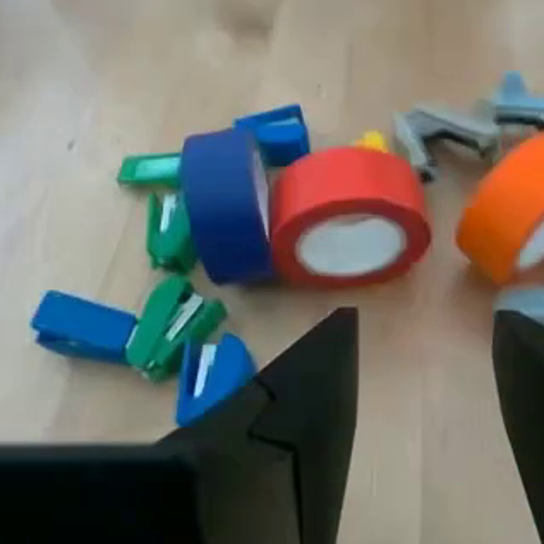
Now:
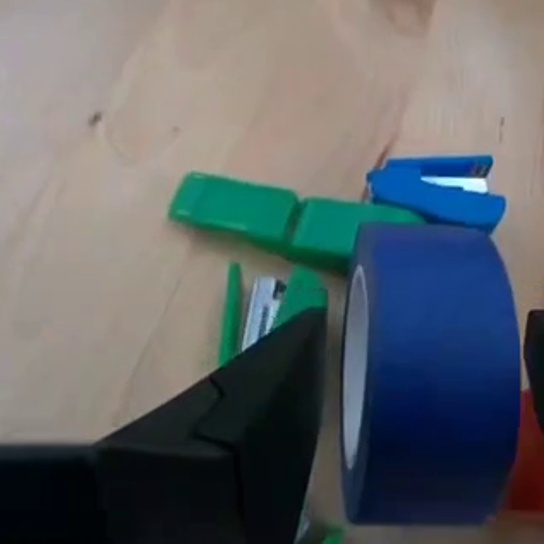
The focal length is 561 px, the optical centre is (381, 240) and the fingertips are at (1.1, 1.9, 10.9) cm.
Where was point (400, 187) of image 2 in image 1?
[244, 132]
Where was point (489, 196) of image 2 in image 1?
[296, 124]
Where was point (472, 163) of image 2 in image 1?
[289, 111]
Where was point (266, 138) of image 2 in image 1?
[172, 129]
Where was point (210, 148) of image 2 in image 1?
[138, 143]
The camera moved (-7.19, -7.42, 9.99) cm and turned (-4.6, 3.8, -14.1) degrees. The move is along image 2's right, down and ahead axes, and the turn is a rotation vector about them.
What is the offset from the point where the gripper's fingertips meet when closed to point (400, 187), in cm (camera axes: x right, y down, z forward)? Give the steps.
In image 1: (244, 132)
Lens distortion: small
With the camera's turn undone = (244, 132) rotated by (4.6, -3.8, 14.1) degrees = (238, 46)
Parallax in x = 238 - 400 = -162 px
Pixels from centre = 238 - 381 = -143 px
Depth = (focal length * move right - pixels from centre * move ahead) / parallax = (561 * (-7.19) - (-143) * 9.99) / (-162) = (-4033.59 - (-1428.57)) / (-162) = -2605.02 / (-162) = 16.1 cm
Right of the camera = (x - centre x) * depth / focal length = (400 - 381) * 16.1 / 561 = 0.5 cm
Down from the camera = (y - centre y) * depth / focal length = (187 - 240) * 16.1 / 561 = -1.5 cm
From the fingertips = (right, down, depth) - fingertips = (0.5, -1.5, 16.1) - (1.1, 1.9, 10.9) = (-0.6, -3.4, 5.2) cm
Is that point where the fingertips would close? no
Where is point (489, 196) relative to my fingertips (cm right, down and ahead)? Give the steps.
In image 1: (296, 124)
Lens distortion: small
With the camera's turn undone = (296, 124) rotated by (4.6, -3.8, 14.1) degrees = (293, 52)
Parallax in x = 293 - 489 = -196 px
Pixels from centre = 293 - 381 = -88 px
Depth = (focal length * move right - pixels from centre * move ahead) / parallax = (561 * (-7.19) - (-88) * 9.99) / (-196) = (-4033.59 - (-879.12)) / (-196) = -3154.47 / (-196) = 16.1 cm
Right of the camera = (x - centre x) * depth / focal length = (489 - 381) * 16.1 / 561 = 3.1 cm
Down from the camera = (y - centre y) * depth / focal length = (196 - 240) * 16.1 / 561 = -1.3 cm
From the fingertips = (right, down, depth) - fingertips = (3.1, -1.3, 16.1) - (1.1, 1.9, 10.9) = (2.0, -3.2, 5.2) cm
Is that point where the fingertips would close? no
